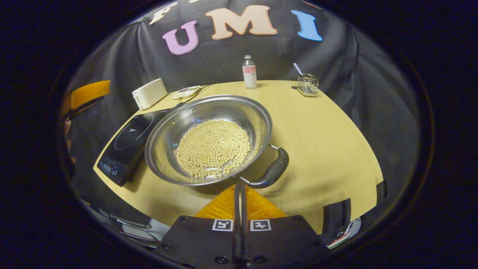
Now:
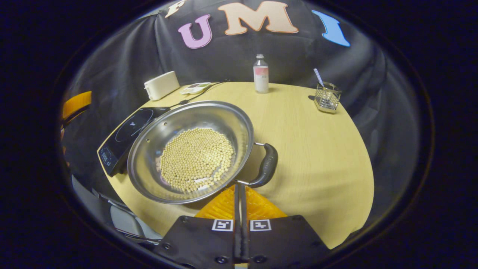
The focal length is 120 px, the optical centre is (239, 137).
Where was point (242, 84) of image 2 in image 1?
[231, 84]
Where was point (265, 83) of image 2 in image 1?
[254, 80]
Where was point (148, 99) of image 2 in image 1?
[137, 109]
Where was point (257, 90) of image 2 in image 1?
[247, 86]
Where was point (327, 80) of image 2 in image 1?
[305, 71]
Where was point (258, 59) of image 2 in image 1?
[246, 60]
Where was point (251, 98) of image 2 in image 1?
[244, 94]
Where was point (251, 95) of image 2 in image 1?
[243, 91]
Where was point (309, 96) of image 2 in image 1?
[292, 87]
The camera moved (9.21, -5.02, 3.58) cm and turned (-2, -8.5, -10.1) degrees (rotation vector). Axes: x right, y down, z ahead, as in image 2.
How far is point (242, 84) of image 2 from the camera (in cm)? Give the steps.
In image 1: (231, 84)
Lens distortion: too large to triangulate
Depth ≈ 60.0 cm
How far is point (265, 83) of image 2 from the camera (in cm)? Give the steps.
In image 1: (254, 80)
Lens distortion: too large to triangulate
Depth ≈ 44.4 cm
